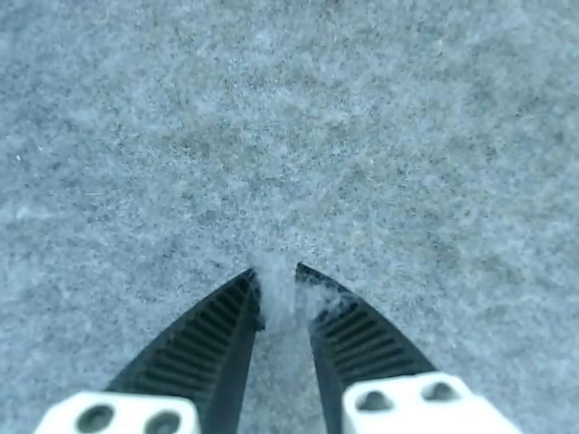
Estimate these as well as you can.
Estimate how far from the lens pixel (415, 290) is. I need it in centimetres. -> The depth is 13.2 cm.
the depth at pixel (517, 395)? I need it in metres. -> Approximately 0.127 m.
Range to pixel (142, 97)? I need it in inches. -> Estimated at 5.7 in.
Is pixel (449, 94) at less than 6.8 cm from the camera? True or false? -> false
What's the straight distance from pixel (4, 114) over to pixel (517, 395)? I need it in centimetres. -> That's roughly 19.8 cm.
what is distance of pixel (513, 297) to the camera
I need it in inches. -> I'd estimate 5.1 in.
